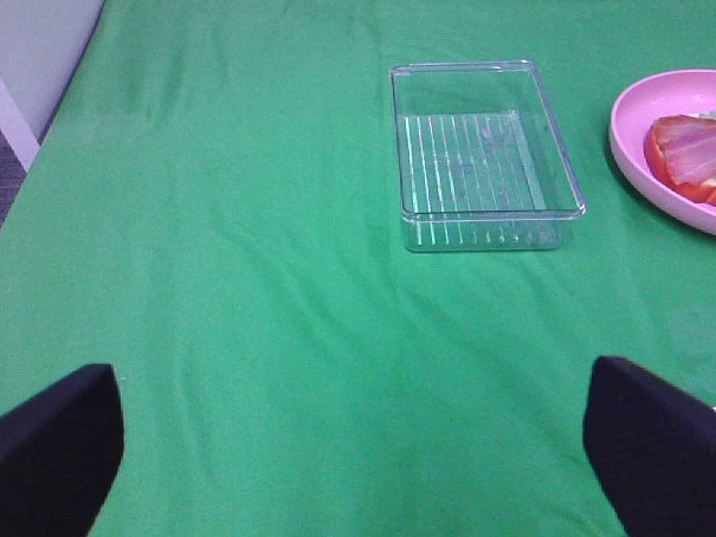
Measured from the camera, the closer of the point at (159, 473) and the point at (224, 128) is the point at (159, 473).
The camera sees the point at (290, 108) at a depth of 58 centimeters.
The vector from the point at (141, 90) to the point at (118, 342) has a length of 30 centimeters.
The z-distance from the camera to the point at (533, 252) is 46 centimeters.
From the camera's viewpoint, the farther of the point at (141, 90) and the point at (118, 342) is the point at (141, 90).
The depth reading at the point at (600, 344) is 41 centimeters.
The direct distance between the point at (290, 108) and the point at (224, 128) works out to 7 centimeters.
